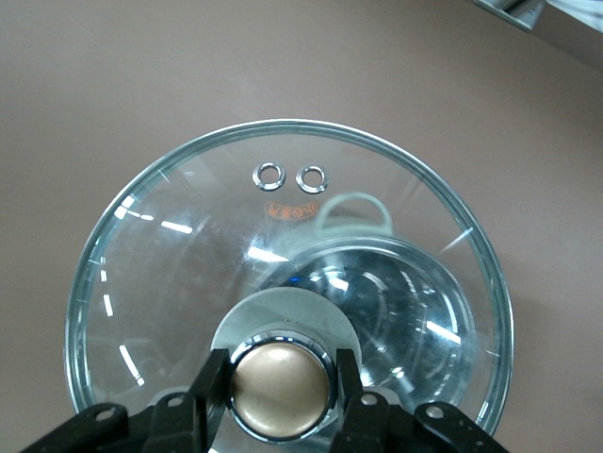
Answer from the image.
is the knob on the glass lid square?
no, the knob on the lid is round.
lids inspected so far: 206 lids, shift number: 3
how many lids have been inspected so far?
206 lids have been inspected so far.
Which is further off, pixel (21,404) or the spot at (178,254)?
I'd go with pixel (21,404).
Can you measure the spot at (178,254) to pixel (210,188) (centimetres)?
It comes to 4.3 cm.
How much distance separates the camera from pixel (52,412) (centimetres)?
46.9 cm, roughly.
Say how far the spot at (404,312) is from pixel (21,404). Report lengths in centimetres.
They're about 52.2 cm apart.
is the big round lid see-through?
yes, it's clear glass
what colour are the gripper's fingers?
the gripper's fingers are black.
